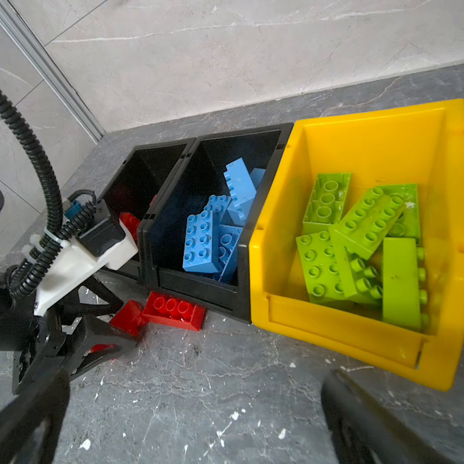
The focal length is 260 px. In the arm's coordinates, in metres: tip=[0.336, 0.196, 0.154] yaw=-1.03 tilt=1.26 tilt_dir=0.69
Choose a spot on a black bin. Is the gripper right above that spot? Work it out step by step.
Black bin: at (203, 289)
Going straight down, the gripper lands at: (278, 434)
Offset right in the picture ≈ -0.037 m
Offset up in the picture ≈ 0.098 m
Picture right, in the arm's axes = (cos(yaw), sin(yaw)) = (cos(-1.03), sin(-1.03)) = (0.515, -0.857)
Picture up, in the arm's axes = (-sin(yaw), cos(yaw)) = (0.857, 0.515)
Move = offset right × picture right + offset up × picture up = -0.037 × (0.515, -0.857) + 0.098 × (0.857, 0.515) = (0.065, 0.082) m
New position = tip + move = (0.336, 0.196) + (0.065, 0.082) = (0.401, 0.278) m
Length of the move = √(0.065² + 0.082²) = 0.105 m
Lined up (within 0.02 m)? 0.105 ≥ 0.02, so no
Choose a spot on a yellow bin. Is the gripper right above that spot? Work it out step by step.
Yellow bin: at (363, 132)
Going straight down, the gripper lands at: (278, 434)
Offset right in the picture ≈ 0.134 m
Offset up in the picture ≈ 0.188 m
Picture right, in the arm's axes = (cos(yaw), sin(yaw)) = (cos(-1.03), sin(-1.03)) = (0.515, -0.857)
Picture up, in the arm's axes = (-sin(yaw), cos(yaw)) = (0.857, 0.515)
Move = offset right × picture right + offset up × picture up = 0.134 × (0.515, -0.857) + 0.188 × (0.857, 0.515) = (0.230, -0.018) m
New position = tip + move = (0.336, 0.196) + (0.230, -0.018) = (0.566, 0.178) m
Length of the move = √(0.230² + (-0.018)²) = 0.231 m
Lined up (within 0.02 m)? 0.231 ≥ 0.02, so no
